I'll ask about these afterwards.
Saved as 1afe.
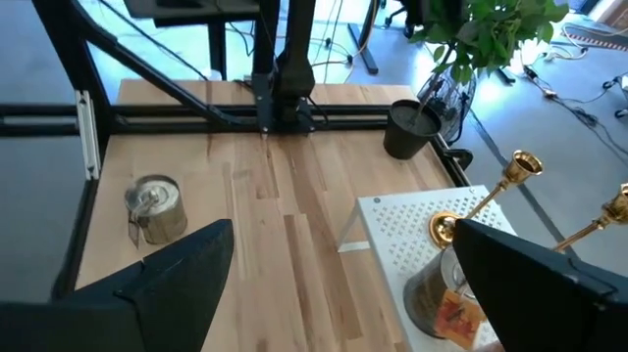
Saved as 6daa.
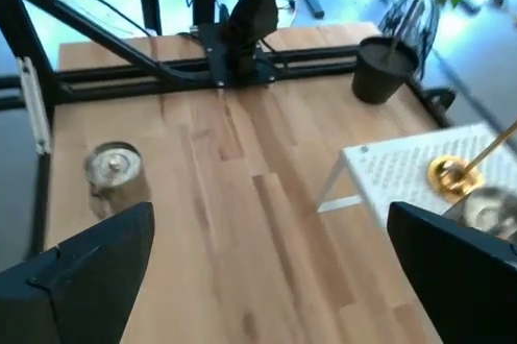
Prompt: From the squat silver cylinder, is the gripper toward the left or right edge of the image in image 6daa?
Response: Right.

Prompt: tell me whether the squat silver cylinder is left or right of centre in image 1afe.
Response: Left.

